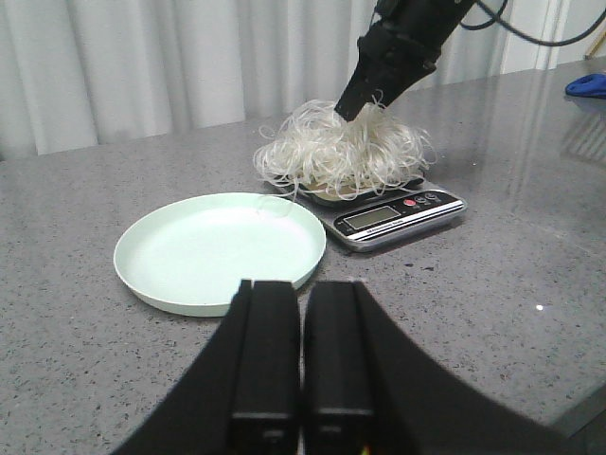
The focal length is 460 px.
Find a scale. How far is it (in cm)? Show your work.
Position in the image: (375, 222)
Edges: (323, 222), (464, 209)
Apparent size = sqrt((464 - 323)^2 + (222 - 209)^2) = 142 px
Real size: about 14.4 cm
Distance from the camera = focal length * real size / apparent size = 460 * 14.4 / 142 = 46.6 cm
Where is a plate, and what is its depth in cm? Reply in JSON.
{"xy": [184, 258], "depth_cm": 41.9}
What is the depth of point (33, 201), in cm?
53.7
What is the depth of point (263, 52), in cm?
81.2
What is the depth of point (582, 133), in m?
0.723
